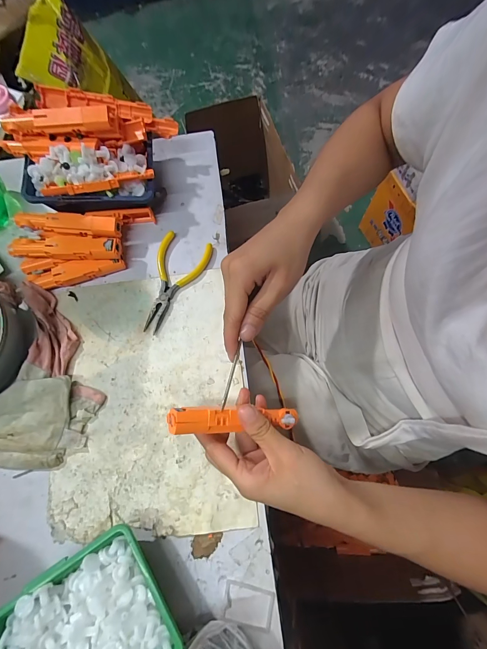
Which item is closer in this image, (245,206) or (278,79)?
(245,206)

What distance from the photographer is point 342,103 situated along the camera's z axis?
123.9 cm

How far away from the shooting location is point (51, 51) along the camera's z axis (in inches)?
16.64

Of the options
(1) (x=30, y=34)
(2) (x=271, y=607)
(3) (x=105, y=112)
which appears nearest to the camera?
(2) (x=271, y=607)

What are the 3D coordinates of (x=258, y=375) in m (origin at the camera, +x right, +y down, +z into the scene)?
(0.020, 0.071, 0.422)

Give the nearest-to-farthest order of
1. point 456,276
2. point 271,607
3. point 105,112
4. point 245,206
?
1. point 456,276
2. point 271,607
3. point 105,112
4. point 245,206

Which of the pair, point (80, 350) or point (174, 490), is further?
point (80, 350)

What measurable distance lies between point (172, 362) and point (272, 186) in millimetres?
846

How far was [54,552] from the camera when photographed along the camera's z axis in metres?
0.293

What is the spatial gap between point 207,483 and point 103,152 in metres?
0.368

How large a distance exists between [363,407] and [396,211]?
712 mm

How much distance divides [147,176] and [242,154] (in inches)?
32.03

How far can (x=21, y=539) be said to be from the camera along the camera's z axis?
0.301 m

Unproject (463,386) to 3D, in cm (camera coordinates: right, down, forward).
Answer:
(17.0, 4.9, 23.8)

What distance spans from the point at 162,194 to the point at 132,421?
0.933ft

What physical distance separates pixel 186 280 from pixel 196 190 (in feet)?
0.427

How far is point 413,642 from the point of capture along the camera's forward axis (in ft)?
2.515

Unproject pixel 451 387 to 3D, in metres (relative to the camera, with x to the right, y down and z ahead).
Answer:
(0.170, 0.052, 0.252)

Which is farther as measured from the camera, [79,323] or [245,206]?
[245,206]

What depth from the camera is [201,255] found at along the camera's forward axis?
38.6 cm

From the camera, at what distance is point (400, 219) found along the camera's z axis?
2.898ft

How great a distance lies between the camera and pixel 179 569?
0.935 ft

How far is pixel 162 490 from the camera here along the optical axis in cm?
30.6
